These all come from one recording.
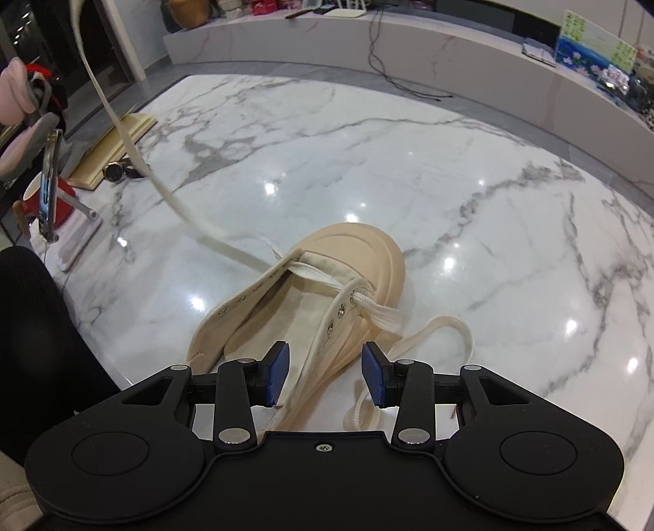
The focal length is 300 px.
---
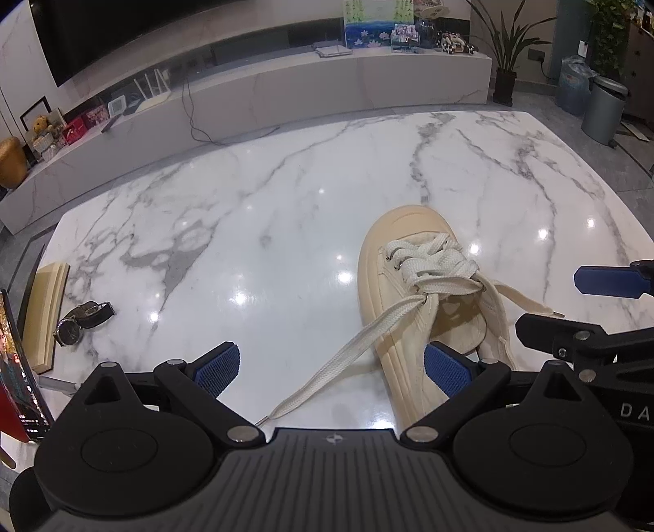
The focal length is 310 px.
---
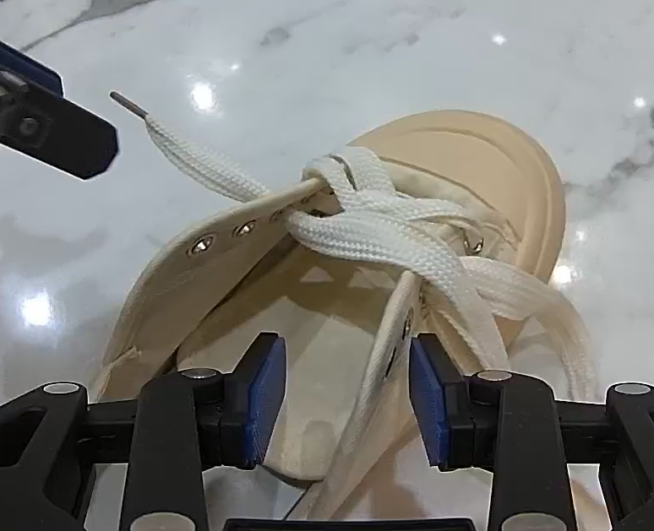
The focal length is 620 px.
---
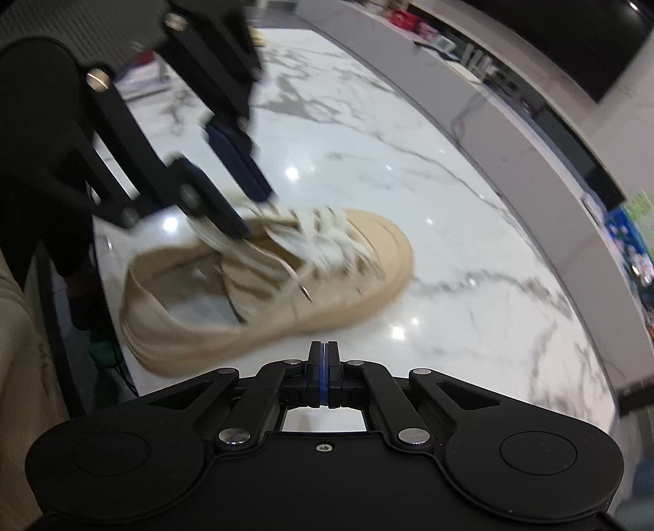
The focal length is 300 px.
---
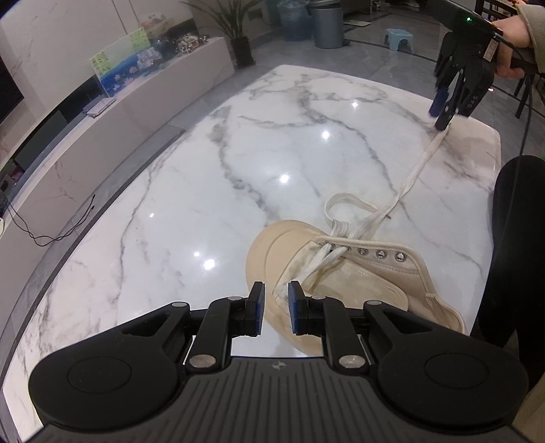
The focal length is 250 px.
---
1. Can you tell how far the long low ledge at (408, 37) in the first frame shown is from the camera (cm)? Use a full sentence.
The distance between the lens and the long low ledge at (408, 37) in the first frame shown is 103.6 centimetres.
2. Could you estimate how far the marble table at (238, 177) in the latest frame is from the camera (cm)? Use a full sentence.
Looking through the camera, the marble table at (238, 177) in the latest frame is about 38.7 centimetres away.
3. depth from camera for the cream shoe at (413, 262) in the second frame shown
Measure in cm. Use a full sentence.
The image puts the cream shoe at (413, 262) in the second frame shown at a depth of 22.2 centimetres.
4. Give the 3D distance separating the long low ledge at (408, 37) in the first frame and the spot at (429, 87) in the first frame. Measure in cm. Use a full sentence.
The estimated distance from the spot at (429, 87) in the first frame to the long low ledge at (408, 37) in the first frame is 27.5 centimetres.
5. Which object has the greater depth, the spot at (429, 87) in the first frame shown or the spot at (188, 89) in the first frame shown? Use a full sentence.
Measured from the camera, the farther of the spot at (429, 87) in the first frame shown and the spot at (188, 89) in the first frame shown is the spot at (429, 87) in the first frame shown.
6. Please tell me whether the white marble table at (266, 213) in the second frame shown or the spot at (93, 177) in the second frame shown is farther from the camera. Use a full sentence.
For the white marble table at (266, 213) in the second frame shown versus the spot at (93, 177) in the second frame shown, the deeper object is the spot at (93, 177) in the second frame shown.
